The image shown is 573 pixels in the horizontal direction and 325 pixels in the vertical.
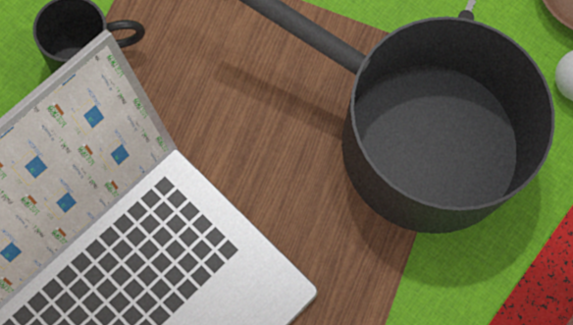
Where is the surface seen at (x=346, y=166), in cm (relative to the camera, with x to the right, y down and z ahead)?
(6.4, 0.4, 96.9)

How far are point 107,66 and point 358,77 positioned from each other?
0.791 ft

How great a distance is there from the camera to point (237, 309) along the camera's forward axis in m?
0.919

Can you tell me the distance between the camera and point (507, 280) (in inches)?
37.59

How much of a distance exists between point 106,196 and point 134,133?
3.01 inches

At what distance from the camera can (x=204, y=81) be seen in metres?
1.002

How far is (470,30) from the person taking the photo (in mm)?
926

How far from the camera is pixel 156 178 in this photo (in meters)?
0.955

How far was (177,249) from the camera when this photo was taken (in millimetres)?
933

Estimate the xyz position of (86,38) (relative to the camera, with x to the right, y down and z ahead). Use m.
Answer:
(-0.221, -0.137, 1.006)

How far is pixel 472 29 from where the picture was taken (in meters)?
0.923

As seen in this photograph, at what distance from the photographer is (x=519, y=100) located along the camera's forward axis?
3.150ft

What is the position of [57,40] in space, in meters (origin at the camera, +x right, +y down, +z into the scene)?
(-0.252, -0.134, 1.004)

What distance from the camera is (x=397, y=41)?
93.1cm
